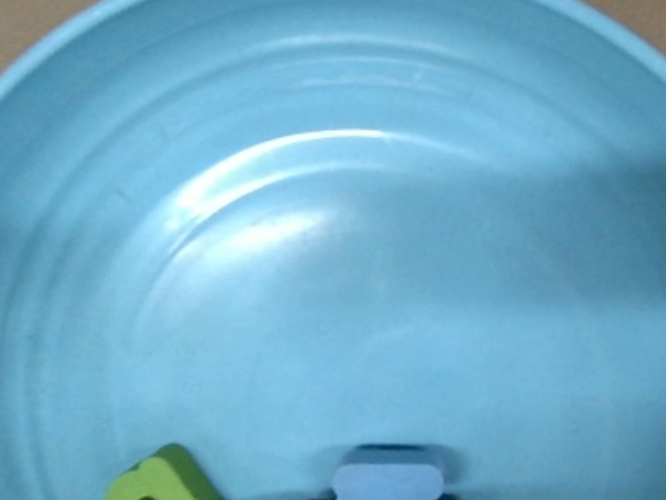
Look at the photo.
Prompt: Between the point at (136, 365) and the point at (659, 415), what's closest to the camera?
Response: the point at (659, 415)

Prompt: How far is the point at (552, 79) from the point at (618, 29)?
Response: 1.8cm

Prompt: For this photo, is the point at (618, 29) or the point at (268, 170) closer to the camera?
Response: the point at (618, 29)

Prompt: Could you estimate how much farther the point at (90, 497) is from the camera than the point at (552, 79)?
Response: 4.0cm

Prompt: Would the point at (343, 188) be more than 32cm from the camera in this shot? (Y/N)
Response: N

